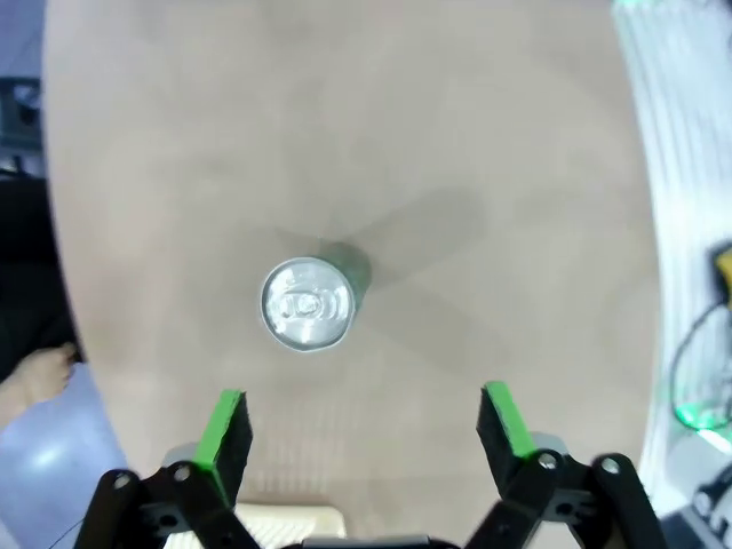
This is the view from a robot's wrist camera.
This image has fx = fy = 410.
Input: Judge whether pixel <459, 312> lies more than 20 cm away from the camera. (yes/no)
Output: yes
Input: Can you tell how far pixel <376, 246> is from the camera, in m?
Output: It's about 0.339 m away.
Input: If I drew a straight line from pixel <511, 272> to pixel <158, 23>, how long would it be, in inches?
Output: roughly 16.1 in
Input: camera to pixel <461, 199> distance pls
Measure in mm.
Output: 327 mm or so.
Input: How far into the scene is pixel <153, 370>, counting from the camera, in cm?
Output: The camera is 37.7 cm from pixel <153, 370>.
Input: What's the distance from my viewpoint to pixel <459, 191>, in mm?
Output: I'd say 326 mm.
